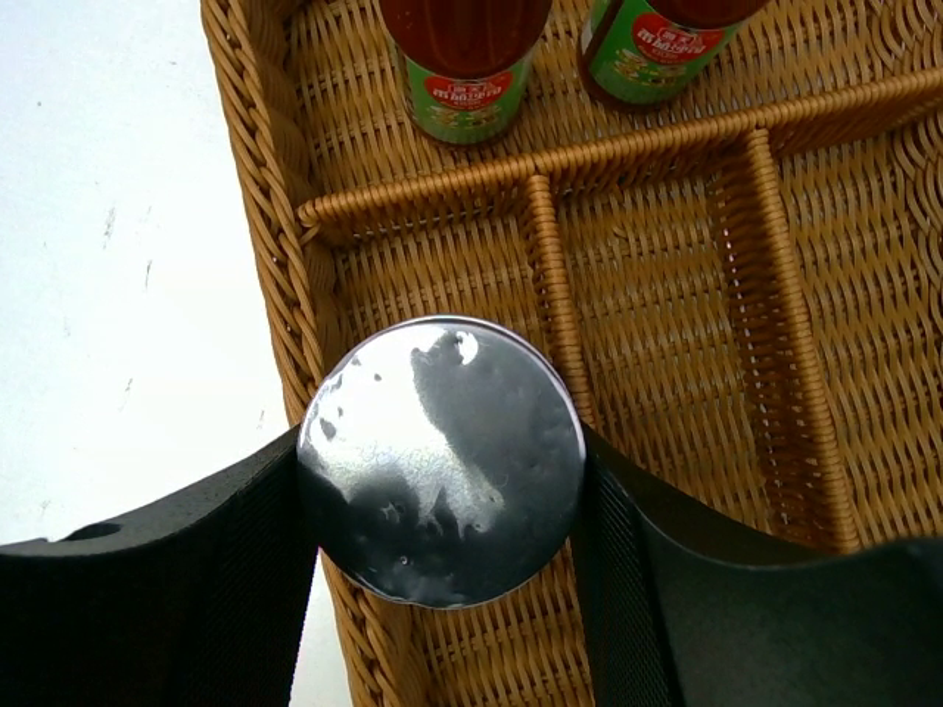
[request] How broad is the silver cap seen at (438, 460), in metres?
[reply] 0.05 m
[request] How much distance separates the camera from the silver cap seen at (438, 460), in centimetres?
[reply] 11 cm
